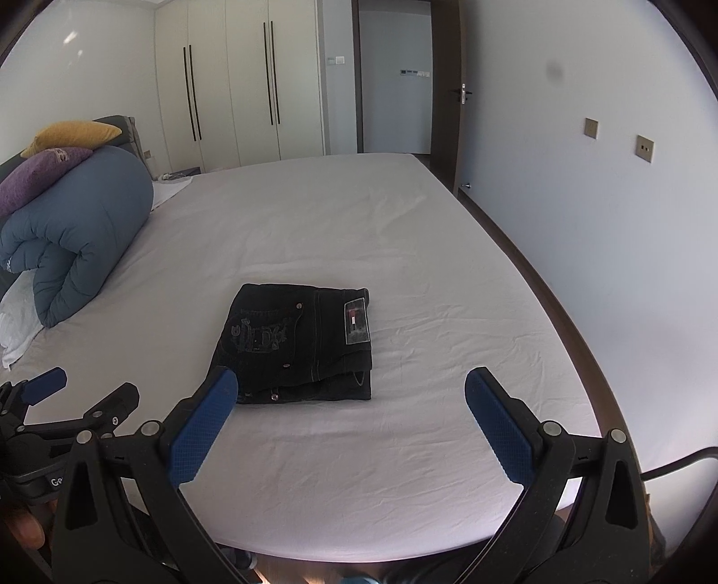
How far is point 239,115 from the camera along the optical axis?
82.85 inches

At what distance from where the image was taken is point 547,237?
1338 millimetres

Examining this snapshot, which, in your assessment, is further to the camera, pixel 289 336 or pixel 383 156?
pixel 383 156

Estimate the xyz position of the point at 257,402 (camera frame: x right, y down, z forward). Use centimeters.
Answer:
(-12.5, 15.4, 34.1)

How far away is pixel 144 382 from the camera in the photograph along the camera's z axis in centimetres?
38.1

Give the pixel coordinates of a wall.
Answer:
(584,180)

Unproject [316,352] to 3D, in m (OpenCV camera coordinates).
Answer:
(-0.049, 0.096, 0.409)

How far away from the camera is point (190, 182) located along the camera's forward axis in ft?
4.854

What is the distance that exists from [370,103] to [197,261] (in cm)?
379.3

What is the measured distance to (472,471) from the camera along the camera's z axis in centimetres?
26.1

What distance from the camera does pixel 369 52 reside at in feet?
9.374

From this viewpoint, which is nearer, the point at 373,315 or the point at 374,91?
the point at 373,315

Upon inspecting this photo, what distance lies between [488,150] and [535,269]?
1.044m

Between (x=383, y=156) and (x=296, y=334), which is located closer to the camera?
(x=296, y=334)

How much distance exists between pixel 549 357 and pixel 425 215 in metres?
0.558

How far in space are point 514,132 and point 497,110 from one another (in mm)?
294

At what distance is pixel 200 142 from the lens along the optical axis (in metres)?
2.242

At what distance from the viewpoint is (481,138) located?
1.888 m
